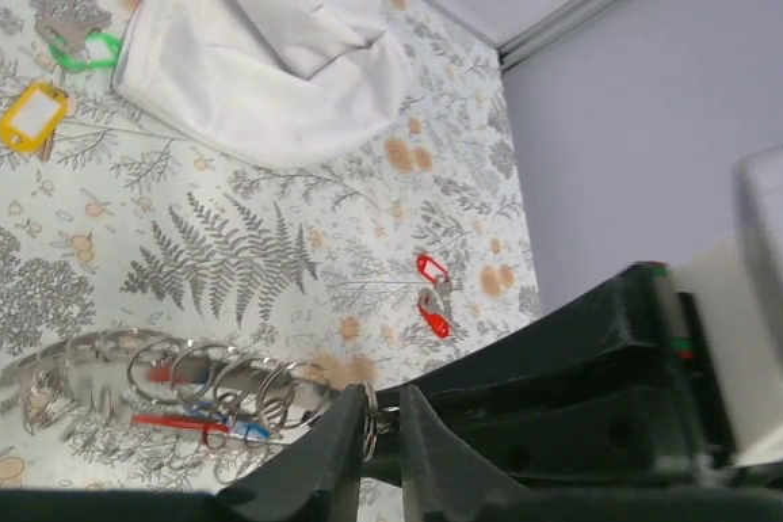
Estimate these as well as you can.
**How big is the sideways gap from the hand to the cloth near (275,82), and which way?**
Maybe 88 mm to the left.

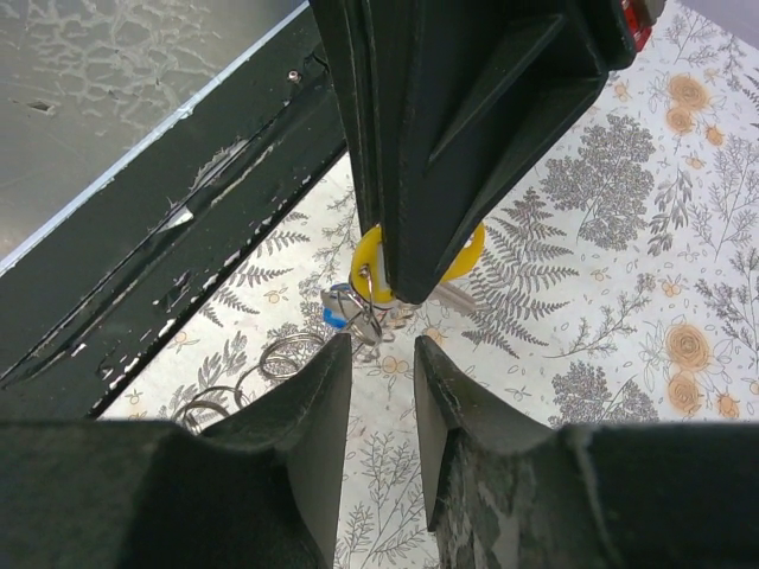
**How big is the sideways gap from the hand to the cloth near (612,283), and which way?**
Maybe 198 mm to the right.

